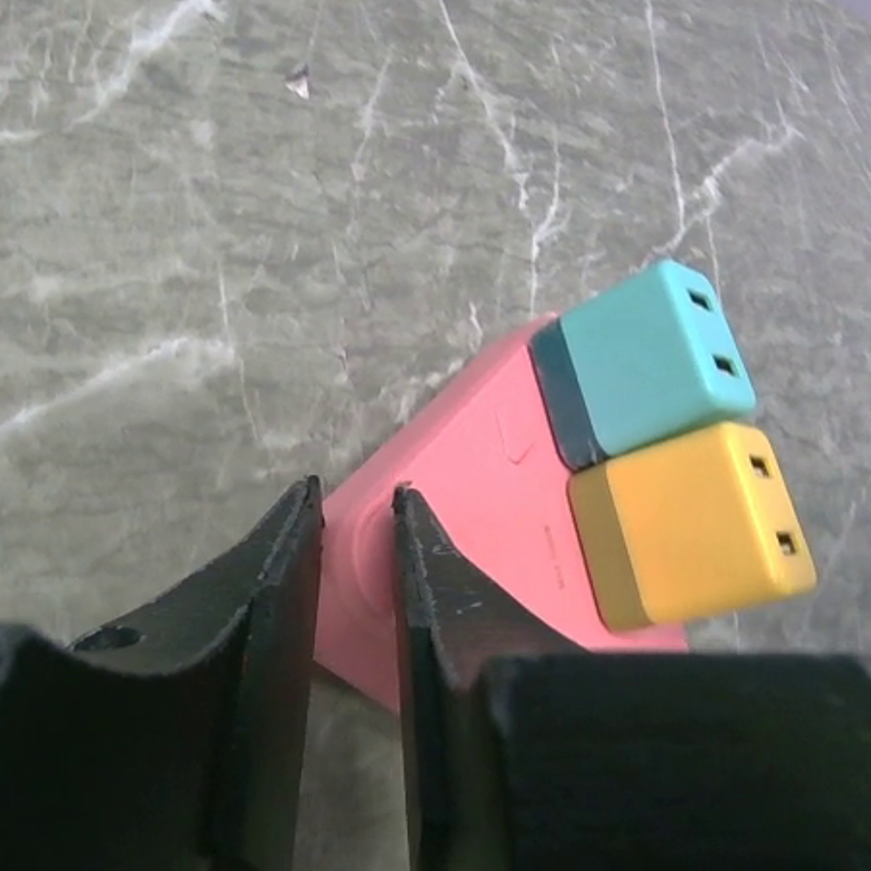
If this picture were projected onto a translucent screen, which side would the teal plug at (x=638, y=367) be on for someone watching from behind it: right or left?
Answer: left
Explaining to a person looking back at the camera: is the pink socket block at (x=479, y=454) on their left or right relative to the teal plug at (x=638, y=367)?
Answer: right
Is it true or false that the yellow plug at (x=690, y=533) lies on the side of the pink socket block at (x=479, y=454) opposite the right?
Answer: false
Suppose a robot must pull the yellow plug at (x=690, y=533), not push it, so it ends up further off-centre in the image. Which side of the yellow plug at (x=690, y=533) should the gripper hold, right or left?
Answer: right
